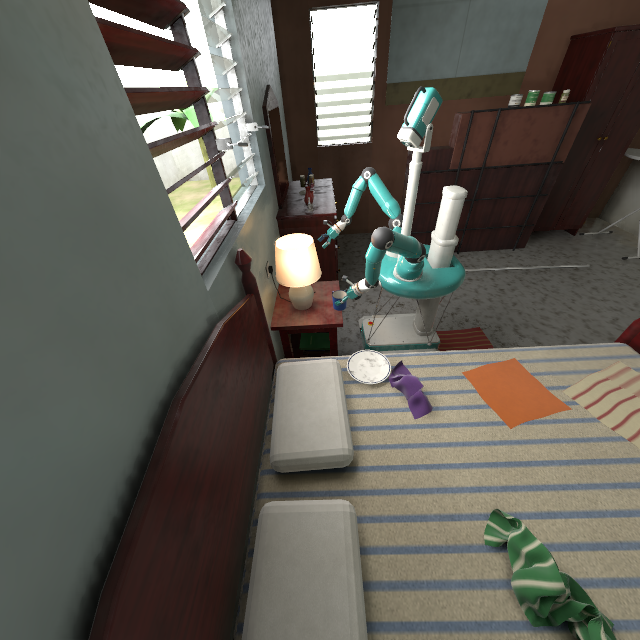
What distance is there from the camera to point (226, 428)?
82.1cm

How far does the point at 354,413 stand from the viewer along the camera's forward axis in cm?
119.4

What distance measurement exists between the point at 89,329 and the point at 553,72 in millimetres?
4402

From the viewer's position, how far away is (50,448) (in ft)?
1.20

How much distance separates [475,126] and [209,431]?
10.394 feet

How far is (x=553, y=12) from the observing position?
8.121 ft

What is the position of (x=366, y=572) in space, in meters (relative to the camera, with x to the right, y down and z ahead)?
(0.139, 0.755, 0.804)

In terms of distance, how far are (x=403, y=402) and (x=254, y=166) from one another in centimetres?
165.3

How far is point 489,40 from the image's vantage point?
258.7 centimetres

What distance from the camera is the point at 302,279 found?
1424 millimetres

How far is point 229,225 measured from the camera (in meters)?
1.27

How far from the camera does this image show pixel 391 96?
2851 mm

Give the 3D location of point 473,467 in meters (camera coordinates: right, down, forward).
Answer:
(0.570, 0.548, 0.998)

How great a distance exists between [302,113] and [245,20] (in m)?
1.56

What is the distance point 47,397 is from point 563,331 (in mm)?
2957

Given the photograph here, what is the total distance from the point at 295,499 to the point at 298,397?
14.42 inches

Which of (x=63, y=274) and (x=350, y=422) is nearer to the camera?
(x=63, y=274)

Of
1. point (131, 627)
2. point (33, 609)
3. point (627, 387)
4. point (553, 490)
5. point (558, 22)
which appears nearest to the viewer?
point (33, 609)

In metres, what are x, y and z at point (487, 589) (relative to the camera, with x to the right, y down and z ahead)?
(0.474, 0.763, 0.761)

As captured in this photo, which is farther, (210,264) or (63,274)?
(210,264)

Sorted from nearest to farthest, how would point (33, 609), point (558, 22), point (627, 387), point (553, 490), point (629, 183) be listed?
point (33, 609)
point (553, 490)
point (627, 387)
point (558, 22)
point (629, 183)

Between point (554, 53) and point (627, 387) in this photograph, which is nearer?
point (627, 387)

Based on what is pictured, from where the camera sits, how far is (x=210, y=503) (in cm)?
69.4
